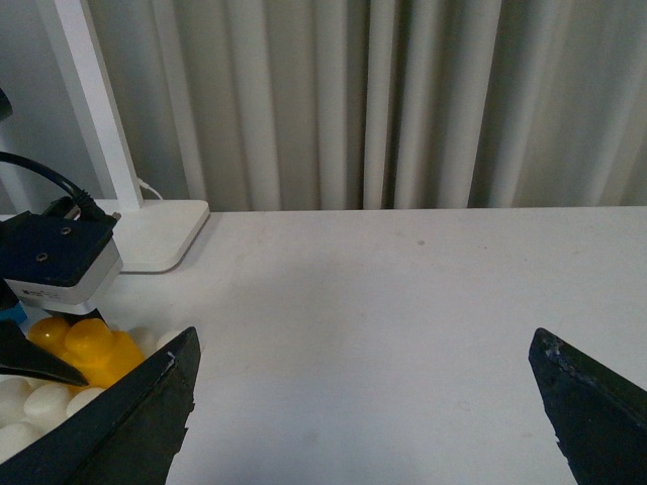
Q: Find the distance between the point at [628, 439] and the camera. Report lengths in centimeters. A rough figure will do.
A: The depth is 7 cm.
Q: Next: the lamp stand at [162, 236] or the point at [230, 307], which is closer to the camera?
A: That would be the point at [230, 307].
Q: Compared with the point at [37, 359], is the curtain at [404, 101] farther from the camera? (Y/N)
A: Y
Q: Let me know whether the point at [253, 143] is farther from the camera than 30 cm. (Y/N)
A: Y
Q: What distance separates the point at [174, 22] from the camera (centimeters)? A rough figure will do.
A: That's 48 cm.
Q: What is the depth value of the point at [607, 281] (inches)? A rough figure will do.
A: It's roughly 16 in from the lens.
